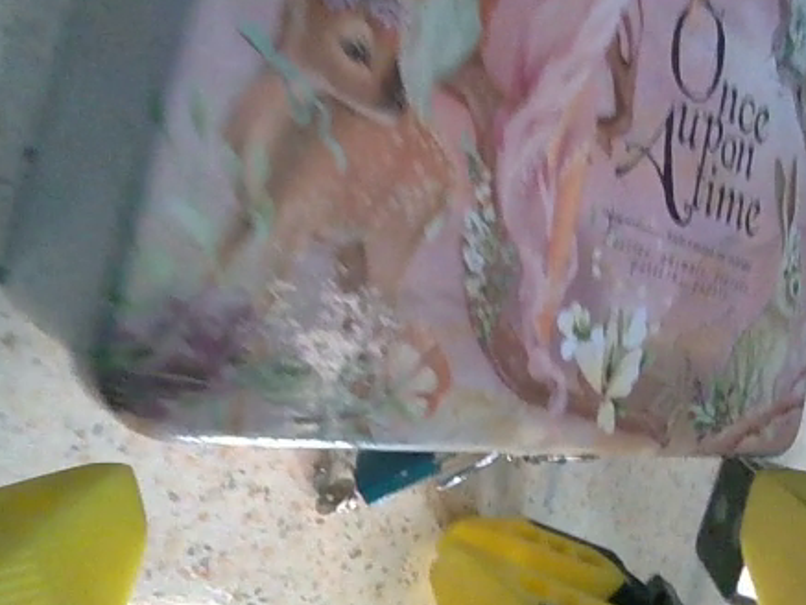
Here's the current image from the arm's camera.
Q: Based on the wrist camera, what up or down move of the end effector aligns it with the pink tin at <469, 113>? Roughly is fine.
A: You need 3 centimetres up.
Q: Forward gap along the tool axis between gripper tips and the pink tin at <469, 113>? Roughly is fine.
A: 7 centimetres.
